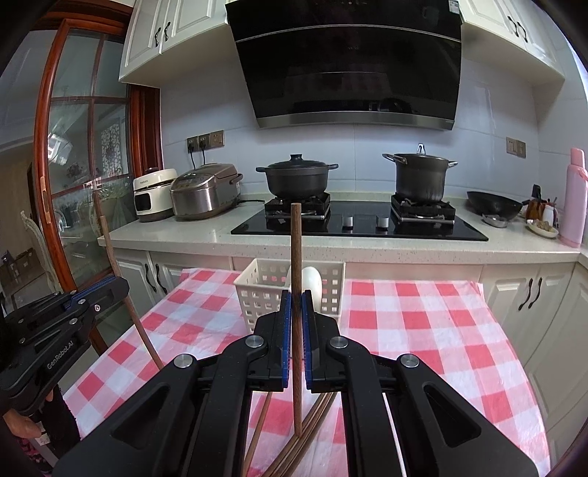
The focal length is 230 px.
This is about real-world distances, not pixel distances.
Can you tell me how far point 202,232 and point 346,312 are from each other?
0.537 m

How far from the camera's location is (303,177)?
73.0 centimetres

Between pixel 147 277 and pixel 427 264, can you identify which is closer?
pixel 427 264

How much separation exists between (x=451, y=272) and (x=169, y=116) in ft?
5.315

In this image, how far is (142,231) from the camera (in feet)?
2.683

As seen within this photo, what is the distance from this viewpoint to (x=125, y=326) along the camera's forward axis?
1303mm

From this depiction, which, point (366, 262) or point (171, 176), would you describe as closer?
point (366, 262)

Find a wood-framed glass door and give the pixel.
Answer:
(74, 184)

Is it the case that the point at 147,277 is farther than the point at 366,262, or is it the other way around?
the point at 147,277

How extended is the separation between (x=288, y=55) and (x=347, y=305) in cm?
89.9

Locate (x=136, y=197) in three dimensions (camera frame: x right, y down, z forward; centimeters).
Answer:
(-78.7, -22.1, 90.5)

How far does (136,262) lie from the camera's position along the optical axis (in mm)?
789

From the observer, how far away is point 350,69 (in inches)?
26.62

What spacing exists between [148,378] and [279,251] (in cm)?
42.5

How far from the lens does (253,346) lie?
2.89 inches

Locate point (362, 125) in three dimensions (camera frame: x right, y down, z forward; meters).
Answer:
(0.317, -0.551, 0.934)

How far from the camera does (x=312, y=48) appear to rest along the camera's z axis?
62.7 centimetres

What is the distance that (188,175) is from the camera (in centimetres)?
84.9
